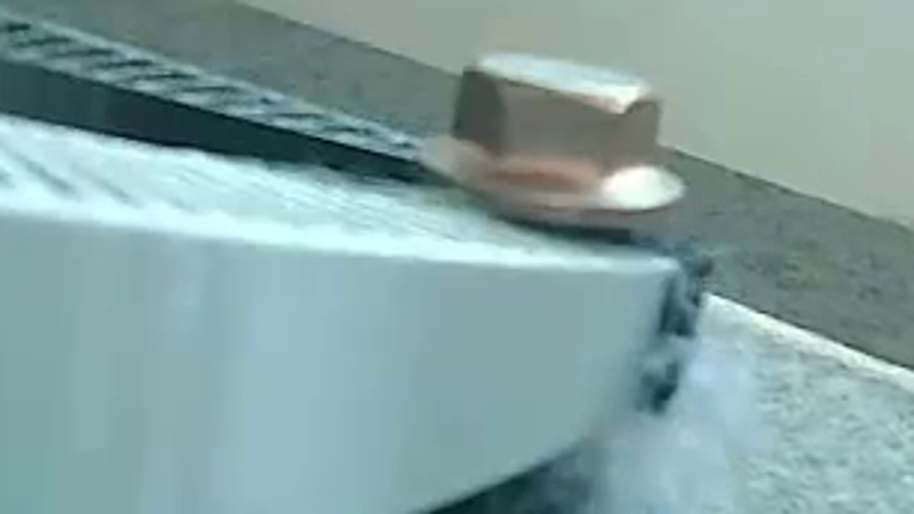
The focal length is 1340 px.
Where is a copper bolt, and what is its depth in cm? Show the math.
Position in the image: (551, 138)
Edges: (452, 127), (659, 157)
Apparent span = √((659 − 452)² + (157 − 127)²) = 209 px
True span ≈ 1.7 cm
Distance from the camera = focal length × true span ÷ apparent span = 1340 × 1.7 ÷ 209 = 10.9 cm
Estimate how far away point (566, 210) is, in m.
0.102
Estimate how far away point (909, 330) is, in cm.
43.9
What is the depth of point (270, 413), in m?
0.061
